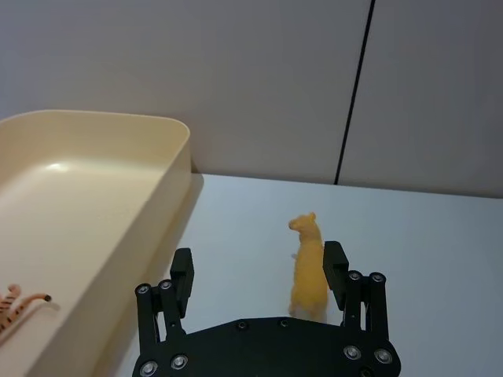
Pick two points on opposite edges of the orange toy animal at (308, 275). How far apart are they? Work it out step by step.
Actual span: about 8.3 cm
Edges: (308, 214), (308, 314)
Span in the image = 314 - 214 = 100 px
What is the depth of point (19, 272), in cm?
30.1
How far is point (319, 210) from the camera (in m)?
0.378
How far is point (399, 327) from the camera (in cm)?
26.6
